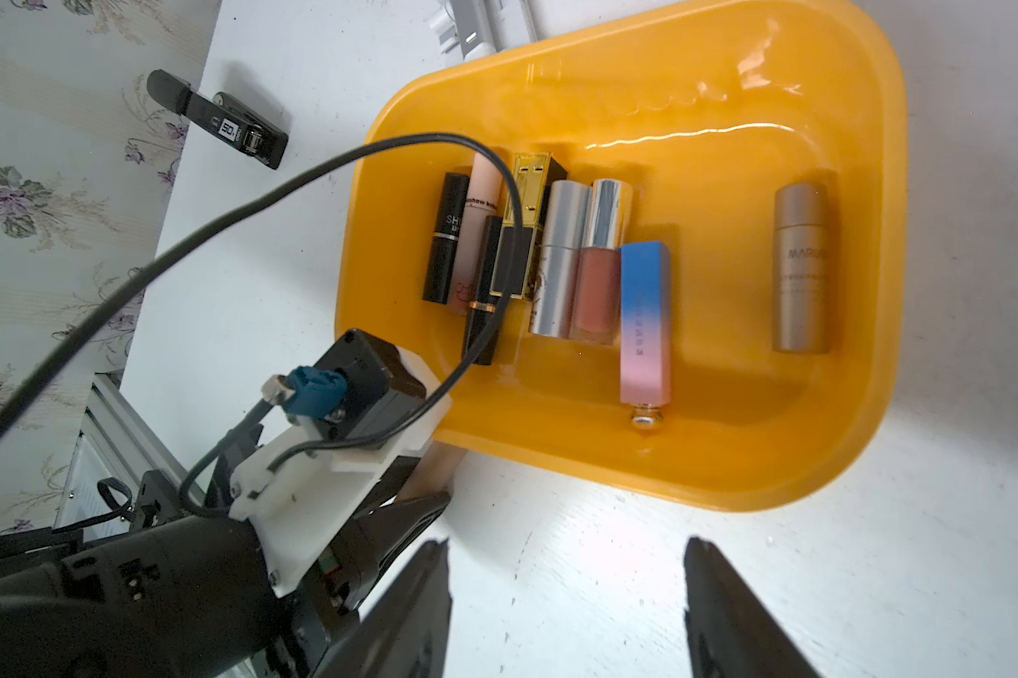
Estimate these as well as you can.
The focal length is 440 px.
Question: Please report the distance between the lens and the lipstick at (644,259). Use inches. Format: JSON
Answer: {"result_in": 8.0}

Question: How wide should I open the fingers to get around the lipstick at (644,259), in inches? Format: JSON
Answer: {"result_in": 0.8}

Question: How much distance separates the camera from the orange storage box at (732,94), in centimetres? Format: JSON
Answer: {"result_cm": 19.4}

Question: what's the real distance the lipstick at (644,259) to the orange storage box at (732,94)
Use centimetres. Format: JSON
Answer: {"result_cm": 7.6}

